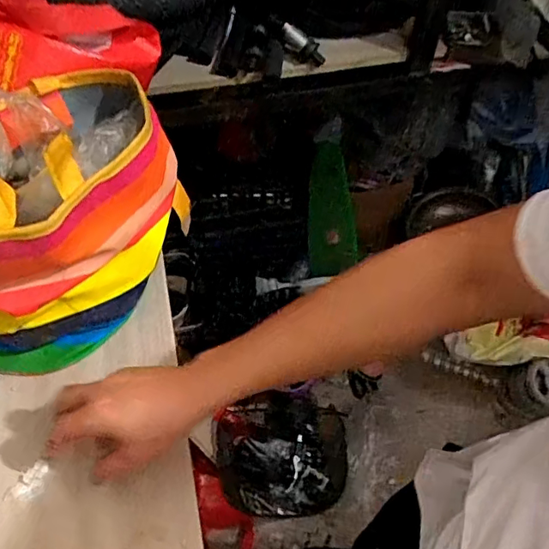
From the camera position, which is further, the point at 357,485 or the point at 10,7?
the point at 357,485

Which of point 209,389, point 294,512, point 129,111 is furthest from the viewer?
point 294,512

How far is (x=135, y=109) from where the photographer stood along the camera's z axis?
51.2cm

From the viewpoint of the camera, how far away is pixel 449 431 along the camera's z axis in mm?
1406

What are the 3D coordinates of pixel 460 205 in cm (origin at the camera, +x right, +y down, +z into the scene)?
(58.7, -21.9, 171.8)

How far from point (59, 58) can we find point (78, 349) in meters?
0.31

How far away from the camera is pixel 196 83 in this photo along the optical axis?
86.7 centimetres

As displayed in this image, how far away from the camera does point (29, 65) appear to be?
1.710 ft

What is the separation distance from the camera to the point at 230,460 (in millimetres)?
1323

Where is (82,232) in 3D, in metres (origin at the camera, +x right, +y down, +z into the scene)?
(-0.167, -0.036, 0.451)

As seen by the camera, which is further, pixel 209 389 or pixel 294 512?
pixel 294 512

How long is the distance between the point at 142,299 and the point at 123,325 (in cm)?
3.6

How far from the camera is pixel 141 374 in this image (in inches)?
18.23

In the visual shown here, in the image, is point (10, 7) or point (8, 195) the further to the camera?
point (10, 7)

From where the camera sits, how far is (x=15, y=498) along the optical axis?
0.49m

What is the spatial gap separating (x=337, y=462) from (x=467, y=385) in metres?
0.40

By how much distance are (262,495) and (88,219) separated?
105.7 centimetres

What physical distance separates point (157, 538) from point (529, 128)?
1505 mm

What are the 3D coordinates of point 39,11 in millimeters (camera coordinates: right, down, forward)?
(-242, -269, 532)

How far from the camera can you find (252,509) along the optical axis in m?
1.31

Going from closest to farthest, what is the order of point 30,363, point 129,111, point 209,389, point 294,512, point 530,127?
point 209,389 → point 129,111 → point 30,363 → point 294,512 → point 530,127

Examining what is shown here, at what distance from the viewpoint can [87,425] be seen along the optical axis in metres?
0.44

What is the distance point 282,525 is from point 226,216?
79.8 cm
